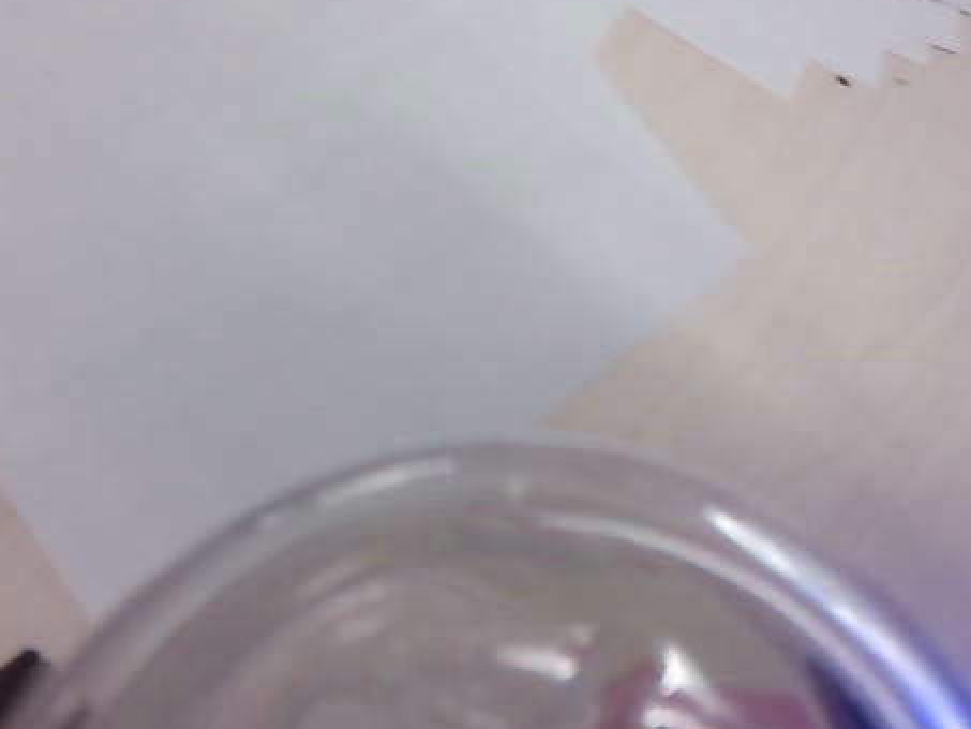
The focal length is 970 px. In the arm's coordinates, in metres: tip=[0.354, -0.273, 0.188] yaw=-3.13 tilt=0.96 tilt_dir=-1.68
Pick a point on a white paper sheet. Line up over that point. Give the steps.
White paper sheet: pixel (232, 196)
Where the gripper would land: (360, 709)
Gap right in the picture ≈ -0.047 m
Gap up in the picture ≈ 0.131 m
Picture right, in the arm's axes = (cos(yaw), sin(yaw)) = (cos(-3.13), sin(-3.13)) = (-1.000, -0.012)
Picture up, in the arm's axes = (-sin(yaw), cos(yaw)) = (0.012, -1.000)
Move = gap right · picture right + gap up · picture up = -0.047 · (-1.000, -0.012) + 0.131 · (0.012, -1.000) = (0.049, -0.130) m
Goal = tip + move = (0.354, -0.273) + (0.049, -0.130) = (0.403, -0.403) m
Distance to move = √(0.049² + (-0.130)²) = 0.139 m
Already lined up (within 0.02 m)? 0.139 ≥ 0.02, so no
